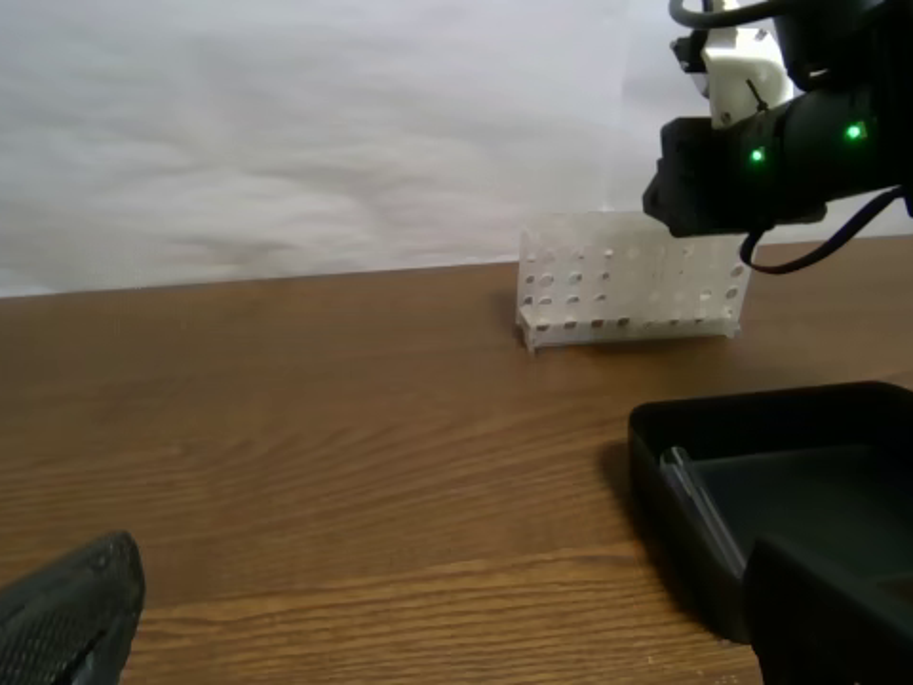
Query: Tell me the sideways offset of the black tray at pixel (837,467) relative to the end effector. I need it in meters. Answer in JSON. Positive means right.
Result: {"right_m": 0.235}
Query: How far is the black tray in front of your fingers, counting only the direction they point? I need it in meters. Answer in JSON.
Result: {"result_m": 0.235}
